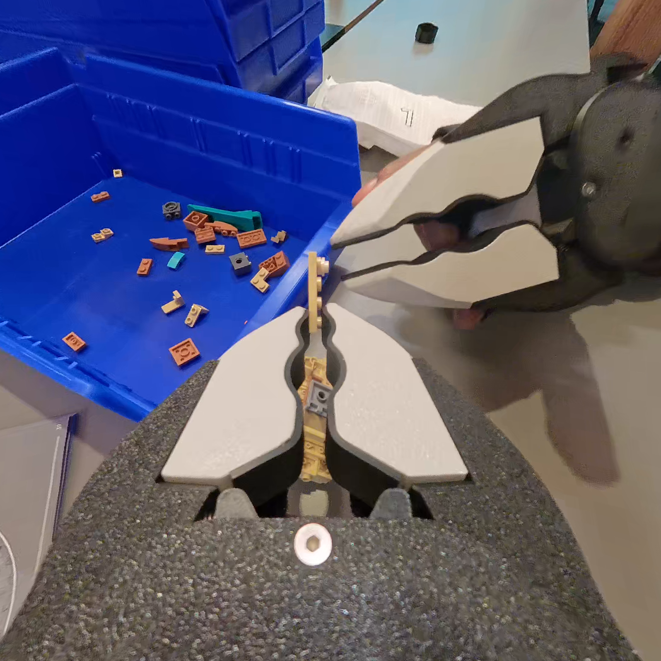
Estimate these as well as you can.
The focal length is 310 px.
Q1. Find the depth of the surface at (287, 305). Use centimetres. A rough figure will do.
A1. 19 cm

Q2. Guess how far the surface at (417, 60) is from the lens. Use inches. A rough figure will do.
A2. 27 in

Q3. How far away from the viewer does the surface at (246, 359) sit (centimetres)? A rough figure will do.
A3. 9 cm

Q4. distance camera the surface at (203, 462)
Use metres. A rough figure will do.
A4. 0.06 m

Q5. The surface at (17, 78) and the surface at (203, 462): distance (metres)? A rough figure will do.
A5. 0.37 m

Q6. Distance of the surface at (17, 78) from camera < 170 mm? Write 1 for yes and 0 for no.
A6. 0

